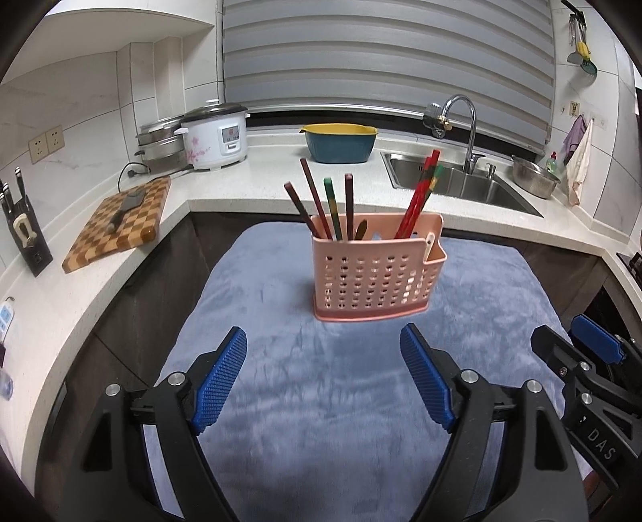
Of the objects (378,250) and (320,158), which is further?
(320,158)

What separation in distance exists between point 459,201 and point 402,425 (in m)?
0.592

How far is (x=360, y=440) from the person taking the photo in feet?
0.725

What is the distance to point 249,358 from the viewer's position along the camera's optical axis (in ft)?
1.009

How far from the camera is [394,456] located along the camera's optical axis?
20.2 cm

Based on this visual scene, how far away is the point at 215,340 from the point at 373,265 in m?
0.251

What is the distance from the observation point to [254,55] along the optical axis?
79.9cm

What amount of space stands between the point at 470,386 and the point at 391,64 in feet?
3.821

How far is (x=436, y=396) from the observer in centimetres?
7.0

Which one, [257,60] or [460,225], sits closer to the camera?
[460,225]

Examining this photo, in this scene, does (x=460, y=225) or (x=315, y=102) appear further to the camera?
(x=315, y=102)

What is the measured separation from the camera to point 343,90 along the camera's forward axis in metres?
0.890

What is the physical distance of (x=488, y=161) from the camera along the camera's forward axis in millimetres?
921

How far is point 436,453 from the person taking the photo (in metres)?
0.196

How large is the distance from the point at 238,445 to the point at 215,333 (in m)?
0.179

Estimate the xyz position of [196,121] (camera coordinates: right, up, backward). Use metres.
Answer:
(-0.414, 0.464, -0.650)

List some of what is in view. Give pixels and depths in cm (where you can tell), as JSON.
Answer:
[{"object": "grey-blue cloth", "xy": [280, 401], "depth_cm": 26.0}, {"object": "cream spoon", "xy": [428, 244]}, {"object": "blue basin", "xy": [339, 145], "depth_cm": 74.3}, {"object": "pink caddy", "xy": [375, 276], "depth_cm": 31.3}, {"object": "checkered board", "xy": [120, 222], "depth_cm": 46.3}, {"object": "brown spoon", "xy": [360, 229], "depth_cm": 30.6}]

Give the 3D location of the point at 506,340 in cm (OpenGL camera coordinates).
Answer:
(29.7, -12.8, -29.9)
